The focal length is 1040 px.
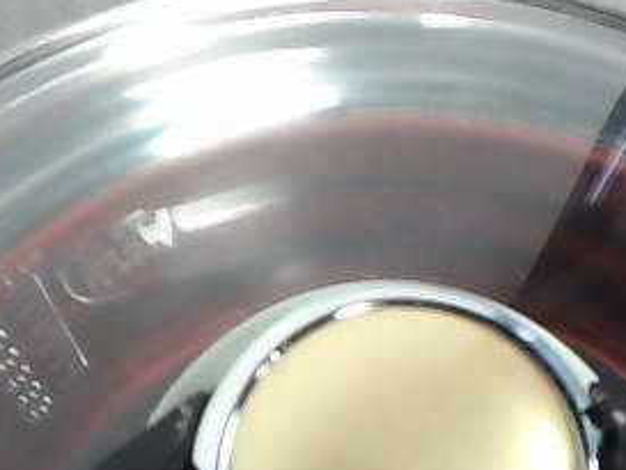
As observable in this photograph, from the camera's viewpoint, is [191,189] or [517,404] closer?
[517,404]

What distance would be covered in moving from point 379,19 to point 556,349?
10.5 centimetres

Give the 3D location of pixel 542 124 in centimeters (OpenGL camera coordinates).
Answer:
(4.5, 2.2, -20.3)

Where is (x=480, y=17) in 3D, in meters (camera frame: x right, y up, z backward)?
(0.033, 0.044, -0.205)

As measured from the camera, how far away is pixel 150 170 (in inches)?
8.08

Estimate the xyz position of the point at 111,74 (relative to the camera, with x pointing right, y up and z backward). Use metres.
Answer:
(-0.038, 0.031, -0.203)

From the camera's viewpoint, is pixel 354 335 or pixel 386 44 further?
pixel 386 44

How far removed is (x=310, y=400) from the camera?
114 millimetres

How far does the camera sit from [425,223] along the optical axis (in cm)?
20.8

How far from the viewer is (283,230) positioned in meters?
0.21

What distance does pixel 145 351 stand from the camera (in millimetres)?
207

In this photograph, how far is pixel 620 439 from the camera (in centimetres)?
11.1

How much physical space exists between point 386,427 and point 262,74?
0.357 ft

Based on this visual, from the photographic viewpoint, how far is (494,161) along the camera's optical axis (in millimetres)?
206

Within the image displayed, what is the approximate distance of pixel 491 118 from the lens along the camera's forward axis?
20.5 centimetres

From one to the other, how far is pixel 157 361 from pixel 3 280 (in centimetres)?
3.2

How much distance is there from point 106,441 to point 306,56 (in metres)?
0.08

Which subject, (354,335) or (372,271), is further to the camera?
(372,271)

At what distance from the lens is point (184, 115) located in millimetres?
205

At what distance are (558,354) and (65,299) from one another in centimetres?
11.4

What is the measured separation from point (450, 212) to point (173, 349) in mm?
61
